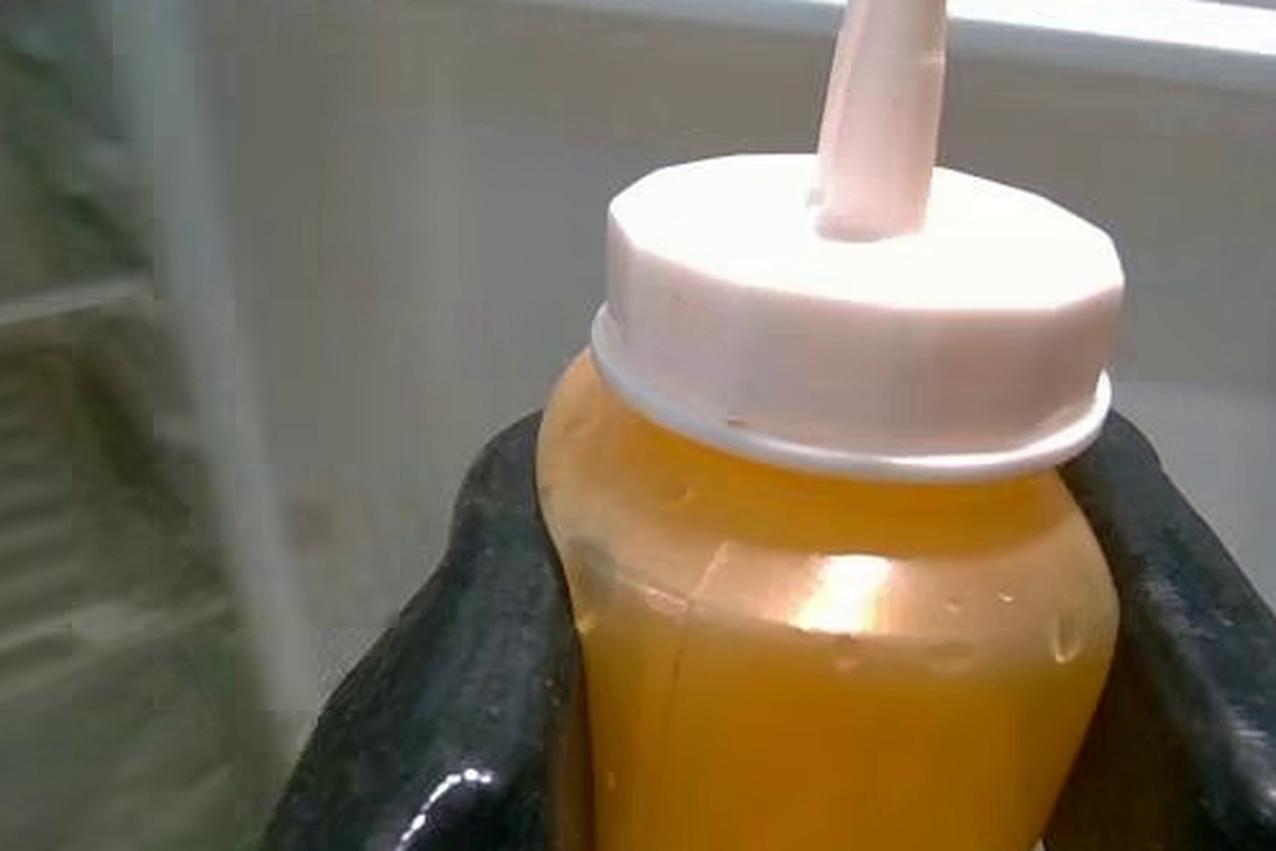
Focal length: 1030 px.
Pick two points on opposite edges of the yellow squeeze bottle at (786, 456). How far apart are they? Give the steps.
True span: about 3.5 cm
Opposite edges: (539, 456), (1072, 456)
Apparent span = 1072 - 539 = 533 px
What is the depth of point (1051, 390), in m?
0.061
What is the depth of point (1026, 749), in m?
0.063
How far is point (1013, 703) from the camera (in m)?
0.060
